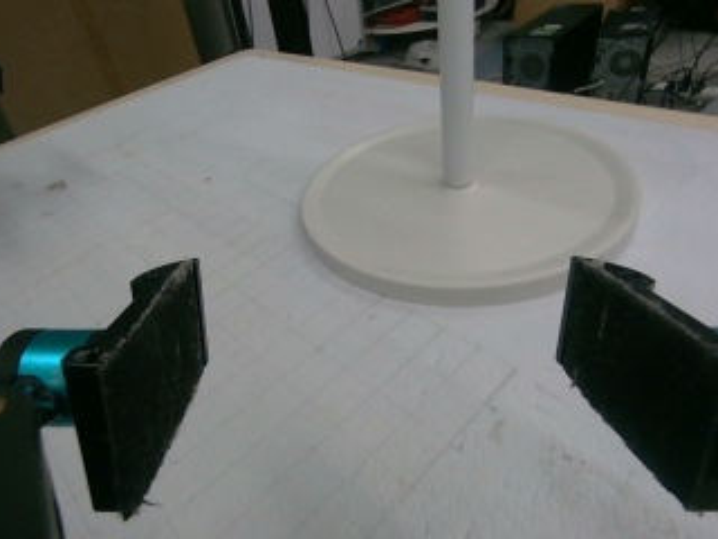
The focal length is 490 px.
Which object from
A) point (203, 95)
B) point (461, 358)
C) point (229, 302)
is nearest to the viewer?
point (461, 358)

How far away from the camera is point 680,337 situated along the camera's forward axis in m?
0.072

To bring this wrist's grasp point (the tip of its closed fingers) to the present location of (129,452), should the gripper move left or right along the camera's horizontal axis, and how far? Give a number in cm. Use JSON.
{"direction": "left", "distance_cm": 3.5}

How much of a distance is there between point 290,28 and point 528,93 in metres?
1.180

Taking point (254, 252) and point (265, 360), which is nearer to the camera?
point (265, 360)

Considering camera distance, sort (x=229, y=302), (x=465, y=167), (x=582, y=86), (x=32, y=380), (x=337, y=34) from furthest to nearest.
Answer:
(x=337, y=34) > (x=582, y=86) > (x=465, y=167) > (x=229, y=302) > (x=32, y=380)

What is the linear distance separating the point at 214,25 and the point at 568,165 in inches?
88.28

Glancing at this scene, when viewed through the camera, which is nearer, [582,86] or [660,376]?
[660,376]

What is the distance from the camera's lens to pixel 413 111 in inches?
17.70

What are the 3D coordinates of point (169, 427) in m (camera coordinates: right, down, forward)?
(-0.032, 0.026, 0.080)

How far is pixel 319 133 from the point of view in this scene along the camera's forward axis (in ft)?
1.447

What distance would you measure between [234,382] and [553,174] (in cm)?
22.9

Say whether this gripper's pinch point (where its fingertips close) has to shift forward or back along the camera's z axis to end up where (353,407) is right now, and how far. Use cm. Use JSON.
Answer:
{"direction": "forward", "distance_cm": 9.8}

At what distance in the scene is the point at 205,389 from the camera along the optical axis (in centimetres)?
22.8

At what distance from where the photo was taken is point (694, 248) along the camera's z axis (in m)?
0.261

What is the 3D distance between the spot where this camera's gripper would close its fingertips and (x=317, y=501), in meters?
0.106

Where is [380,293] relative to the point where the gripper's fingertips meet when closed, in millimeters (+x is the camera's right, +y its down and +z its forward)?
(8, 6, 150)

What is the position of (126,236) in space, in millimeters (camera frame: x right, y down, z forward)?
(-170, -24, 347)

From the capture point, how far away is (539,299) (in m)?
0.246

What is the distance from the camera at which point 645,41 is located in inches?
57.10

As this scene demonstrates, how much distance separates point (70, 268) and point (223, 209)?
4.41 inches

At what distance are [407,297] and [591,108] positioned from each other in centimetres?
26.5

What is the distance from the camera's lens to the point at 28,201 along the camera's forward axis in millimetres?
419

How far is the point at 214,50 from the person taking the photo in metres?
2.252

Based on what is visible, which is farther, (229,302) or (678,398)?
(229,302)

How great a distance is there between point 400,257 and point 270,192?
0.145 meters

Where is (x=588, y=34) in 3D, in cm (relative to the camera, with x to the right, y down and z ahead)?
(74.5, -76.3, 161.7)
